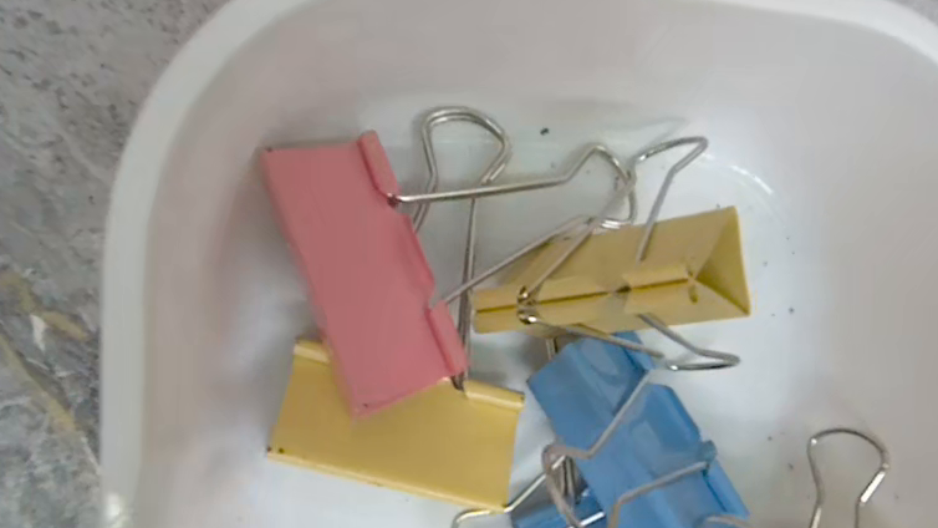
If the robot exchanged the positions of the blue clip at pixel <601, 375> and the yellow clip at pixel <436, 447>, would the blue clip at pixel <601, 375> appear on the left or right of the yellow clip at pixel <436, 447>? left
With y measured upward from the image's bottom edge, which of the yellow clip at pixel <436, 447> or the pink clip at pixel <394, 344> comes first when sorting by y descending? the pink clip
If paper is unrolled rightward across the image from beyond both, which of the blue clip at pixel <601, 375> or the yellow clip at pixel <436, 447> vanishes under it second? the blue clip
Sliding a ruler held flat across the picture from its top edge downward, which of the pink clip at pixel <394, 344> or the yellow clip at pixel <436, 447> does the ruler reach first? the pink clip
